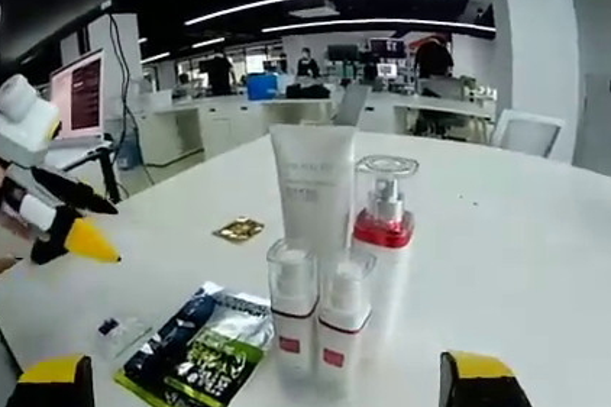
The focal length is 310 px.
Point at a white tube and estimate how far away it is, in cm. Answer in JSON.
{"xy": [314, 157], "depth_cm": 19.8}
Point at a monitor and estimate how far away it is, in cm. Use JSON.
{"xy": [76, 86], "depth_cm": 64.7}
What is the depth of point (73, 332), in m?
0.292
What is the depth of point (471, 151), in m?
0.797
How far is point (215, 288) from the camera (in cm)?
35.2
